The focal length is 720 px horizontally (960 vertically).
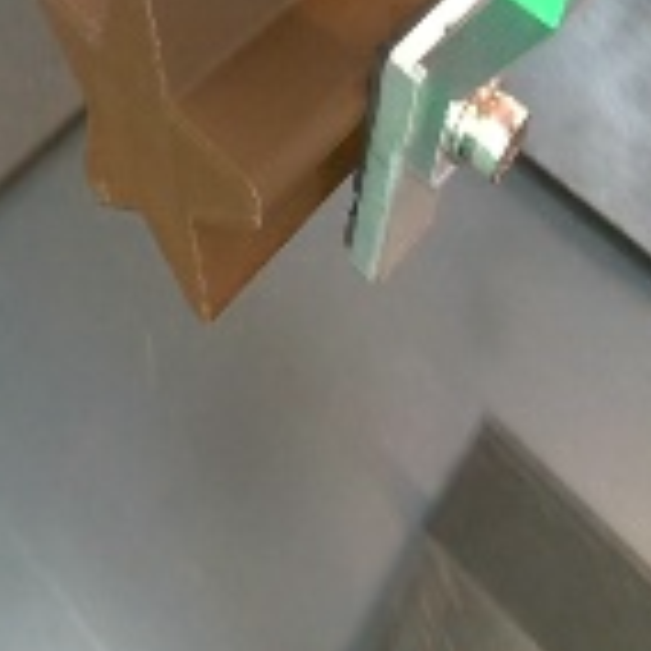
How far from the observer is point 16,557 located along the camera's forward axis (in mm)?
251

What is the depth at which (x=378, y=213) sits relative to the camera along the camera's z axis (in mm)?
121

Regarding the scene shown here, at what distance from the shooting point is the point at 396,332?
1.037 feet

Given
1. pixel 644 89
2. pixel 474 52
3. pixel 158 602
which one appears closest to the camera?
pixel 474 52

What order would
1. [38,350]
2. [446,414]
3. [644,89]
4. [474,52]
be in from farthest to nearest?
1. [644,89]
2. [446,414]
3. [38,350]
4. [474,52]

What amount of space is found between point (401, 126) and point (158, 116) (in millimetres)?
39

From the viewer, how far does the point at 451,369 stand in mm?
314

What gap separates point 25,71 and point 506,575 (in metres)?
0.250

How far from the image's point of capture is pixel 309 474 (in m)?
0.284

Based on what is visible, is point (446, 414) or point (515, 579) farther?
point (446, 414)

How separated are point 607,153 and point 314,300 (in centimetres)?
14.6

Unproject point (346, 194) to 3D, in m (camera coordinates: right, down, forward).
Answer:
(0.009, -0.046, 0.340)

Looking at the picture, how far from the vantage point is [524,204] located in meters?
0.357

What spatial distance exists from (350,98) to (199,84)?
0.024 meters

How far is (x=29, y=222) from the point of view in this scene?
30.3 cm

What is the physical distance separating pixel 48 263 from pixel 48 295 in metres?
0.013

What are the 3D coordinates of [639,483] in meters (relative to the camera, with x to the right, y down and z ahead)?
(0.125, 0.047, 0.310)

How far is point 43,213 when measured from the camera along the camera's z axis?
0.306 m

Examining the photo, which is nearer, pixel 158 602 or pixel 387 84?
pixel 387 84

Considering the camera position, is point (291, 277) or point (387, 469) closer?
point (387, 469)

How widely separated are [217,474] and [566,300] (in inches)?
6.67

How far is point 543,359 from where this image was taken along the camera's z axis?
1.064 feet

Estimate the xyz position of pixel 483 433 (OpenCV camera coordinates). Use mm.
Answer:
(55, 28, 265)
